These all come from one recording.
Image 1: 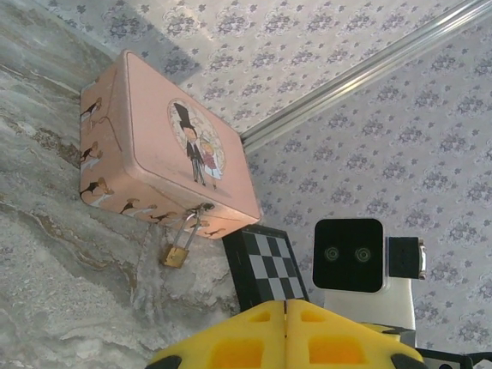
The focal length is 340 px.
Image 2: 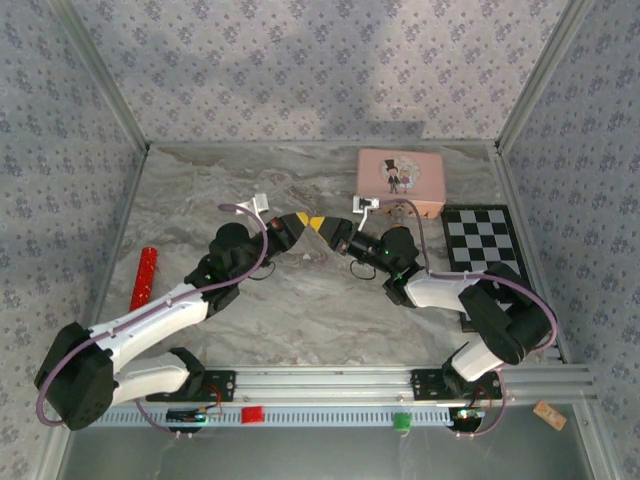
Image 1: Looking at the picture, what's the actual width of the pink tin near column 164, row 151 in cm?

Looks like 26.8cm.

